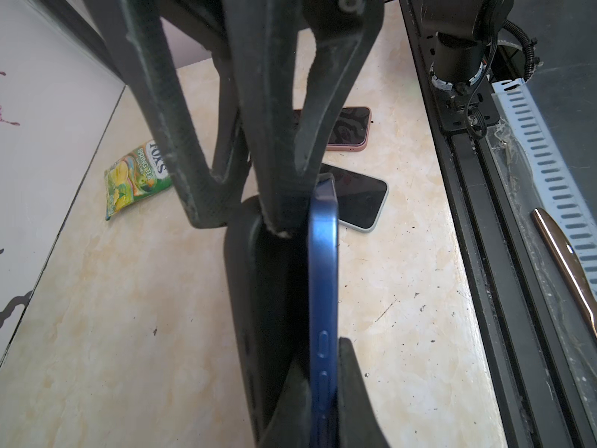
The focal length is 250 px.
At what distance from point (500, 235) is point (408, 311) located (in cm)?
13.2

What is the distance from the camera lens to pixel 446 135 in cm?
33.0

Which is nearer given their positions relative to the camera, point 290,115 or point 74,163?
point 290,115

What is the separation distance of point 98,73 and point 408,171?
0.82 meters

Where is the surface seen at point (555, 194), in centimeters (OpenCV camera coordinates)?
(28.9, -3.1, 25.5)

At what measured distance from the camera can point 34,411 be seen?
39.9cm

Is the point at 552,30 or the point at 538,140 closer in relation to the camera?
the point at 538,140

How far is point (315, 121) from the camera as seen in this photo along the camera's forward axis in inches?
2.97

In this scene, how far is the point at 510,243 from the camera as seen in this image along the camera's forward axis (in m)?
0.26

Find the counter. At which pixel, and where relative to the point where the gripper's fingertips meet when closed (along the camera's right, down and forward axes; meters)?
(404,310), offset (0.112, 0.043, 0.178)

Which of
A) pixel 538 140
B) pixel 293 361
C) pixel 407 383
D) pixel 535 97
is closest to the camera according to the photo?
pixel 293 361

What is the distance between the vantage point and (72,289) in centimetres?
46.6

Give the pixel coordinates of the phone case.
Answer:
(247, 279)

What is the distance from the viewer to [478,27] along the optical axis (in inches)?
9.92

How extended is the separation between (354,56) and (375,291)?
0.26 metres

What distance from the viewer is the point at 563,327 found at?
0.710 feet

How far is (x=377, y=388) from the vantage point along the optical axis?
25.7 centimetres

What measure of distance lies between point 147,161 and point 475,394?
58.2 cm

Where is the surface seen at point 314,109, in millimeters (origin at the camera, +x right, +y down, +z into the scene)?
(5, -33, 77)
